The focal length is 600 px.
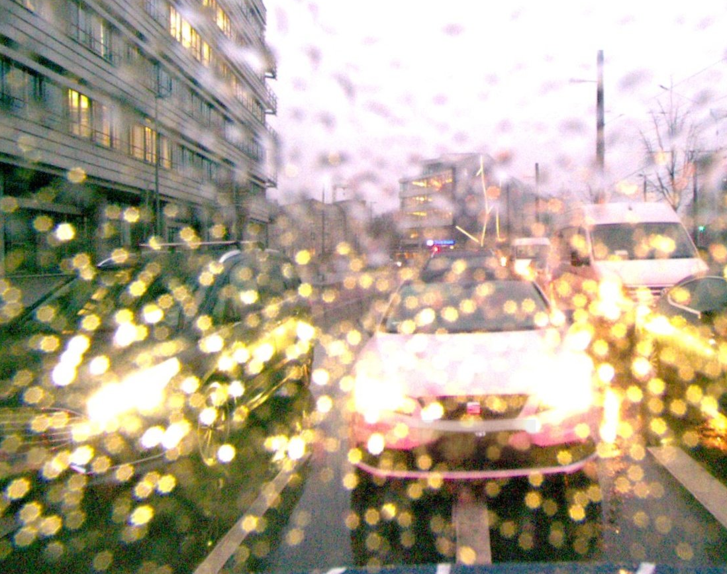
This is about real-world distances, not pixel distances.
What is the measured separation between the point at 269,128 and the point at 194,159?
18544mm

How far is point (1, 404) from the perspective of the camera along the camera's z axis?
13.1 feet

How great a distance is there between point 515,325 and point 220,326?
10.5ft

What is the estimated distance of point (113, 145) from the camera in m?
24.4

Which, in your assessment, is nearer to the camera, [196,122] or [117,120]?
[117,120]

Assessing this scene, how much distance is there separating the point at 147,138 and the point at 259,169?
19.4 metres

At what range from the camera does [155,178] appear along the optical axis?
27.8 meters

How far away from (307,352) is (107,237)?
19.3 meters

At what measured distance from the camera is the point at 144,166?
26779 mm

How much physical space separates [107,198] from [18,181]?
156 inches

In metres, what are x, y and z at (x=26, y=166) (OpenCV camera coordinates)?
(-9.63, -3.56, 19.09)

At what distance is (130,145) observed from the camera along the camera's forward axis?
82.9 feet

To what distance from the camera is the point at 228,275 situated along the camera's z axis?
6.03 metres

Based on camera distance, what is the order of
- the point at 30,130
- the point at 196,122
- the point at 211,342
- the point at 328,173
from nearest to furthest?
the point at 211,342, the point at 30,130, the point at 196,122, the point at 328,173

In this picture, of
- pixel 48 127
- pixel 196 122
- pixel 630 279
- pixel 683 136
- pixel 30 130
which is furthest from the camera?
pixel 196 122

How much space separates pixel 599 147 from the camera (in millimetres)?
22703

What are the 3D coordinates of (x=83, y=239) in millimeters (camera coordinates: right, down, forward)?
(-10348, -1837, 24604)

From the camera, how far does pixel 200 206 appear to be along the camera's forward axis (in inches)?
1336

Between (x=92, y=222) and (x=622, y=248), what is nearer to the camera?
(x=622, y=248)

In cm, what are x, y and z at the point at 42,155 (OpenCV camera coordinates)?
(-948, -401, 1972)

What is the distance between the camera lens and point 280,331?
21.2 ft

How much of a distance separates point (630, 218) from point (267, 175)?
41937 millimetres

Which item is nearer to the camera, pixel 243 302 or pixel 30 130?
pixel 243 302
